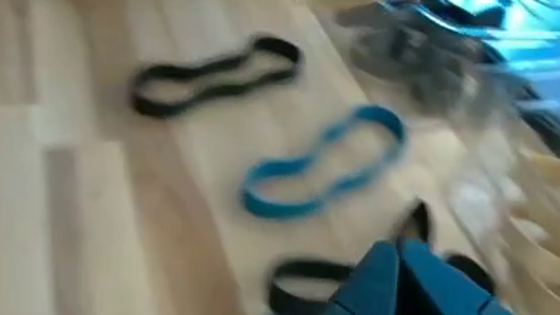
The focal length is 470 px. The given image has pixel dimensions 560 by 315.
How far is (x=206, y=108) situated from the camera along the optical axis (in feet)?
1.18

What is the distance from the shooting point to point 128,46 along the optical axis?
39.3 centimetres

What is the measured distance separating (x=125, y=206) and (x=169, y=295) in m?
0.06

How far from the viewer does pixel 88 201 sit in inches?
11.31

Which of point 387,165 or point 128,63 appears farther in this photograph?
point 128,63

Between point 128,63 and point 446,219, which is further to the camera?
point 128,63

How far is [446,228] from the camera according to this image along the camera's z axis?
1.045 ft

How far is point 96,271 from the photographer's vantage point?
0.26m

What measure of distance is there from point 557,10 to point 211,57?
3.32 m

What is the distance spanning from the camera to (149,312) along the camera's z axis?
24.7 cm

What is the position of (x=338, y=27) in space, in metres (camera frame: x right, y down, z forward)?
(0.059, -0.126, 0.456)

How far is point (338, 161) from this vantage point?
347 mm

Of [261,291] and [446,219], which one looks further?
[446,219]

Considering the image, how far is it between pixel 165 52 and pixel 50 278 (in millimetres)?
206

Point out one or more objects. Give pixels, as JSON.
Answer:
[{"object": "black band", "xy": [320, 285]}]

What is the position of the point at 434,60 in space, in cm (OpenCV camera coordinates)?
(12.4, -7.8, 36.1)

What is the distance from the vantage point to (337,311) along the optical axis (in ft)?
0.22

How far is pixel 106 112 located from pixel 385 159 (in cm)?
20.1
